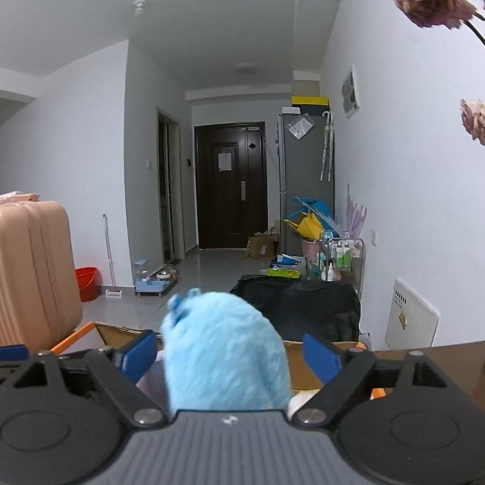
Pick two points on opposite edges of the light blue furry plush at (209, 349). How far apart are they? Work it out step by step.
Real size ~ 5.8 cm
Edge pixels: (164, 352), (283, 346)
Size in the image = sqrt((283 - 164)**2 + (352 - 346)**2) = 119 px
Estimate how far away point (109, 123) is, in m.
2.242
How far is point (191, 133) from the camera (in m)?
4.149
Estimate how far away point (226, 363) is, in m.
0.115
